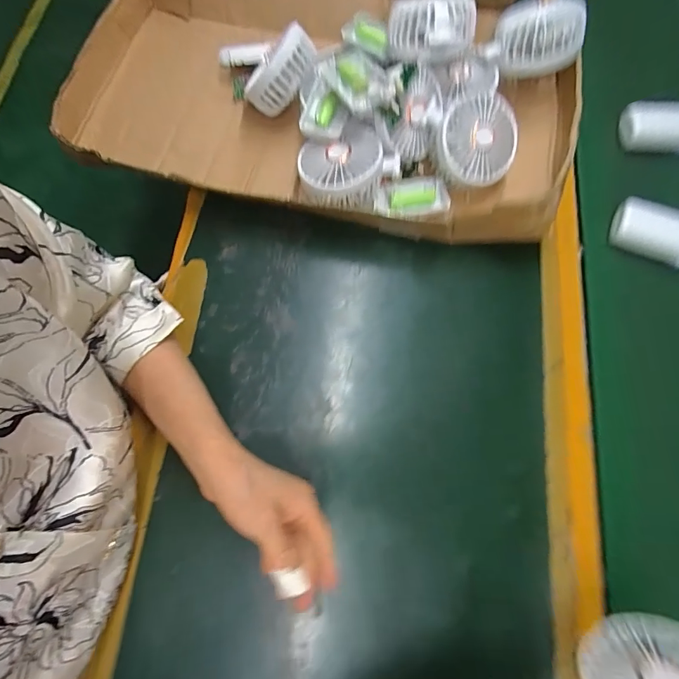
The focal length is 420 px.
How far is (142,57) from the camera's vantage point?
549 mm

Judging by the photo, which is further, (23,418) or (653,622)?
(653,622)

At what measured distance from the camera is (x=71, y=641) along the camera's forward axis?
0.854 ft

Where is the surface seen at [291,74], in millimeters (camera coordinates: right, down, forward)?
(-55, -285, 459)

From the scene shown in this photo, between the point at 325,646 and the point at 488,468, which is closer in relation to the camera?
the point at 325,646

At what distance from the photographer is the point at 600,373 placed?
0.623 meters

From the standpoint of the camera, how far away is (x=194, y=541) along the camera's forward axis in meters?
0.359

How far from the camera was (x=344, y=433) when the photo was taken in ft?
1.283

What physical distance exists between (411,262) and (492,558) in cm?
28.9

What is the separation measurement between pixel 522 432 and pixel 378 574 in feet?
0.592

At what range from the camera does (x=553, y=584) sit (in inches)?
13.44

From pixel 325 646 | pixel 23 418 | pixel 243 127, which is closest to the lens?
pixel 23 418

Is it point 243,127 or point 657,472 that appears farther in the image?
point 657,472

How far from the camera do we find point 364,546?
36.1 cm

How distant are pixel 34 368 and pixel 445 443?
1.087 ft

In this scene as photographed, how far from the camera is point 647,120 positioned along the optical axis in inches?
21.08

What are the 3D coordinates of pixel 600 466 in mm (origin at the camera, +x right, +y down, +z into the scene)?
(370, 185, 628)

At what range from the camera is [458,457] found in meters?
0.390

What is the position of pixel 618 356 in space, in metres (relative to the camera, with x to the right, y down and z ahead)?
(0.376, 0.026, 0.607)

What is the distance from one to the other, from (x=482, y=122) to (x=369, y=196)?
13.3 centimetres

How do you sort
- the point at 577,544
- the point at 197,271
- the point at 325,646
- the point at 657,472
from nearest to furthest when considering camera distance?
the point at 325,646
the point at 577,544
the point at 197,271
the point at 657,472

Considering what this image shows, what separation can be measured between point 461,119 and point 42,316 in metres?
0.425

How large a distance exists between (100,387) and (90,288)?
85mm
